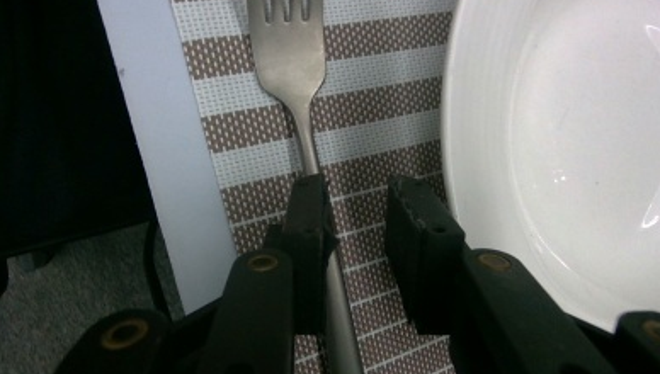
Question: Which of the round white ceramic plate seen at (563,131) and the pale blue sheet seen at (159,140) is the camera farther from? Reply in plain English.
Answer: Probably the round white ceramic plate.

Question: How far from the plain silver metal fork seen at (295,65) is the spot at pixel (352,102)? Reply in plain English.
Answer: About 0.9 inches, straight-line.

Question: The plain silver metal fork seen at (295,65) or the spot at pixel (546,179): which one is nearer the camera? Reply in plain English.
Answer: The plain silver metal fork seen at (295,65), it seems.

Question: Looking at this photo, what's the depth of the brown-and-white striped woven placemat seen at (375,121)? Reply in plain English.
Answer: 5.0 inches.

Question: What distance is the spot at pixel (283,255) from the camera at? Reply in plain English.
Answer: Close to 2.9 inches.

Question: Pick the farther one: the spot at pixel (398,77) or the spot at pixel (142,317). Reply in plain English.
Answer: The spot at pixel (398,77) lies farther out.

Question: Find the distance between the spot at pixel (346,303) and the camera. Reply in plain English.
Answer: Maybe 5.0 inches.

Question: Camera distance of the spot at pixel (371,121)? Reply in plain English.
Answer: Estimated at 5.0 inches.

